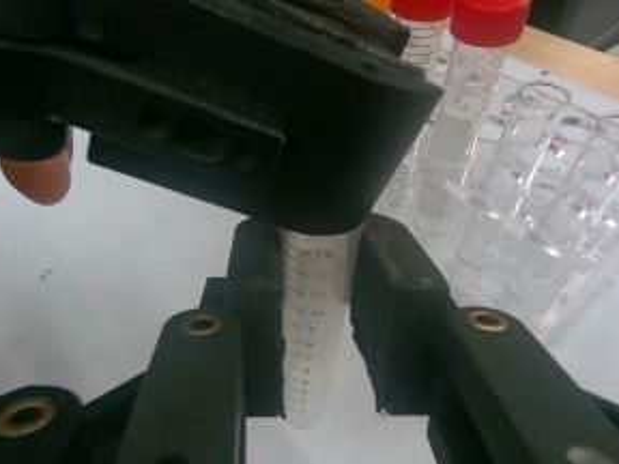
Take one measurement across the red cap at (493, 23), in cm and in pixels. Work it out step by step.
Real size: about 2.0 cm
Opposite edges: (452, 23), (525, 23)
Size in pixels = 525 - 452 = 73 px
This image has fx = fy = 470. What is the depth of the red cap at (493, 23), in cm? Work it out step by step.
Distance = focal length * real size / size in pixels = 470 * 2.0 / 73 = 12.9 cm
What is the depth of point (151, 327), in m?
0.22
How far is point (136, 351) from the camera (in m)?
0.21
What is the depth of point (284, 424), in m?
0.18
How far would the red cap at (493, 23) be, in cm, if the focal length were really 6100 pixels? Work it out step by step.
Distance = focal length * real size / size in pixels = 6100 * 2.0 / 73 = 167.1 cm
